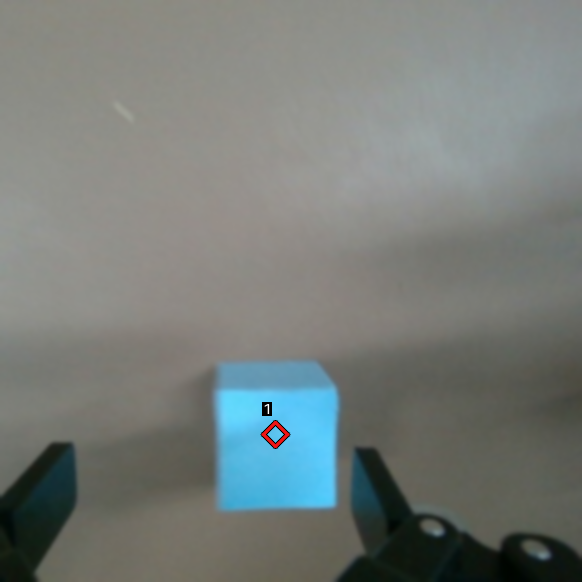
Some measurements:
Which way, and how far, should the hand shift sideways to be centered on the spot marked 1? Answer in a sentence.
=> The sideways correction needed to align the end effector with the spot marked 1 is 1.0 inches to the right.
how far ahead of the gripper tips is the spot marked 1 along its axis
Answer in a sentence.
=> The fingertips would draw level with the spot marked 1 after a forward move of 2.5 inches.
